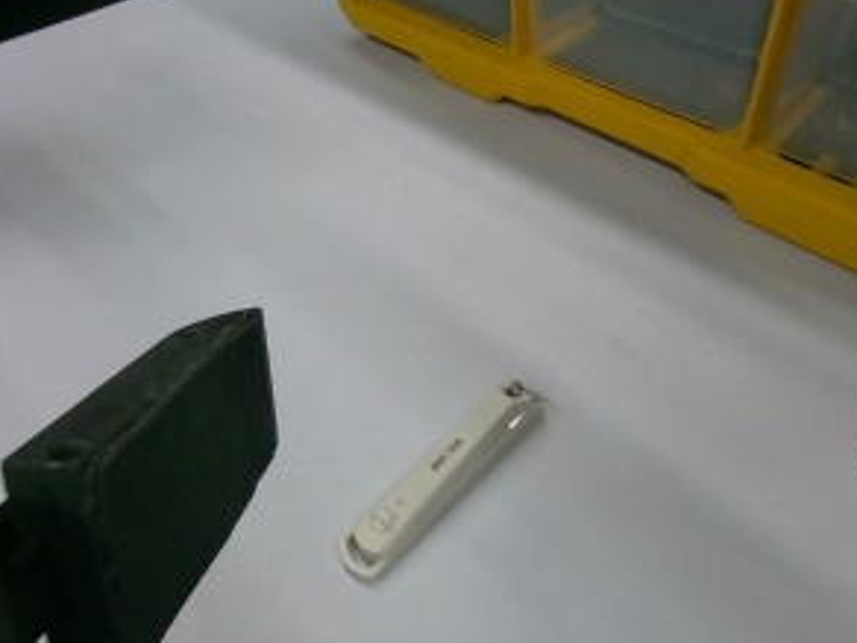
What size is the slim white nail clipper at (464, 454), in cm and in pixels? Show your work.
True span ≈ 6.9 cm
Edge pixels: (348, 568), (529, 392)
Apparent span = √((529 - 348)² + (568 - 392)²) = 252 px
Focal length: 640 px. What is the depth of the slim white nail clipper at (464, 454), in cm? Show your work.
Distance from the camera = focal length × true span / apparent span = 640 × 6.9 / 252 = 17.5 cm
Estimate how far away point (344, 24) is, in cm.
40.3
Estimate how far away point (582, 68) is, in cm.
29.2
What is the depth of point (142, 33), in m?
0.409
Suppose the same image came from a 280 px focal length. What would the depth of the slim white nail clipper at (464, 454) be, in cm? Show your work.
Distance from the camera = focal length × true span / apparent span = 280 × 6.9 / 252 = 7.7 cm
